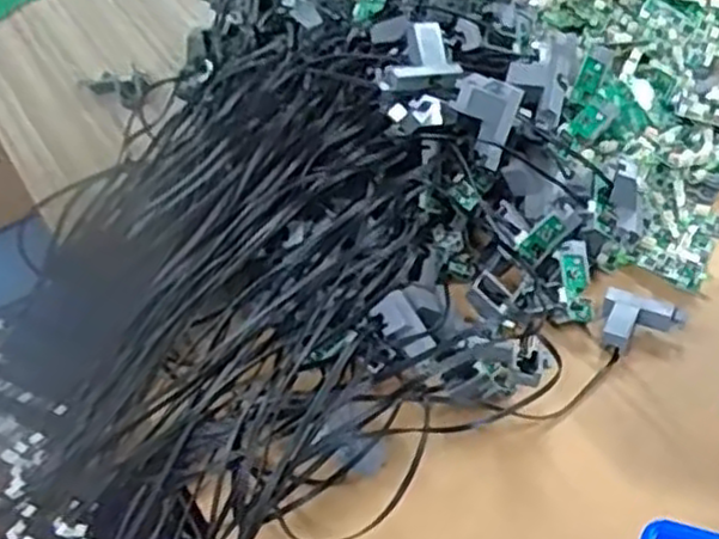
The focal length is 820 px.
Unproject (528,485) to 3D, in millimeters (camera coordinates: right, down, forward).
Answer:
(71, 92, 340)

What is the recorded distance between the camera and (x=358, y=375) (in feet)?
1.169

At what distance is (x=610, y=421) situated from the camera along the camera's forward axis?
35.8cm

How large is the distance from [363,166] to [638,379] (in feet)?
0.549

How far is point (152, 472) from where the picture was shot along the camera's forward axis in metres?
0.373

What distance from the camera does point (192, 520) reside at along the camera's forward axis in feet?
1.176

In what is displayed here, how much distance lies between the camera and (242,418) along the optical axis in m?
0.356

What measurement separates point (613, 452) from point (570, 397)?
0.034 m

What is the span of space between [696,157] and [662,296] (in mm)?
108

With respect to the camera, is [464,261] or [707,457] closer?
[707,457]

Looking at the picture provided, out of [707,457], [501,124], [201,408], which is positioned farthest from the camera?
[501,124]

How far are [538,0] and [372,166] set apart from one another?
0.278 meters

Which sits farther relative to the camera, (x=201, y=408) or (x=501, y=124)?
(x=501, y=124)

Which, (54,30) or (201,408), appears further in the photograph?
(54,30)

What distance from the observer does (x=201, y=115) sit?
454 millimetres

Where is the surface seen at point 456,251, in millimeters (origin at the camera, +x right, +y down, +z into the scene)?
(50, -9, 421)

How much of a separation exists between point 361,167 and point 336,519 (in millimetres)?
167

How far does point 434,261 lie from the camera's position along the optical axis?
1.350ft

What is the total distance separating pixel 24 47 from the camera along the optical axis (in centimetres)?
63.8

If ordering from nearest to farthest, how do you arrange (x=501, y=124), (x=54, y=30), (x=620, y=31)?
(x=501, y=124)
(x=620, y=31)
(x=54, y=30)

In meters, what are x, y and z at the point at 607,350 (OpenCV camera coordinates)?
(0.118, 0.038, 0.383)

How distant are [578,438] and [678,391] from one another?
5.6cm

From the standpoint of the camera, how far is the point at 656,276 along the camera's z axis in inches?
16.28
